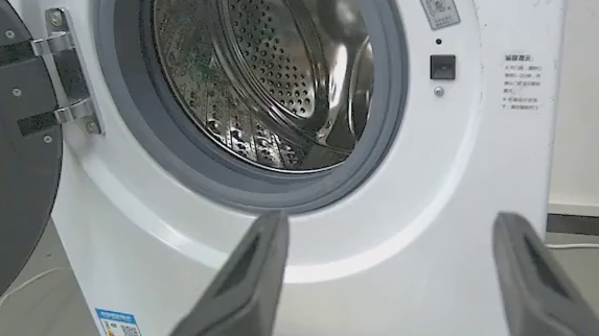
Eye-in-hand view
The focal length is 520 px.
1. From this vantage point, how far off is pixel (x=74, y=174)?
Approx. 66.5 centimetres
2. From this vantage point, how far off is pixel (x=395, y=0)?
Approx. 44.2 centimetres
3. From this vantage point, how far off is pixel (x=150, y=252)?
Approx. 66.8 centimetres
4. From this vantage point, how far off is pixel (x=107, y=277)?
Approx. 72.5 centimetres
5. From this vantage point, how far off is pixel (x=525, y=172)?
Approx. 43.1 centimetres
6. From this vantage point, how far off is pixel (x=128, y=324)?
Approx. 75.4 centimetres
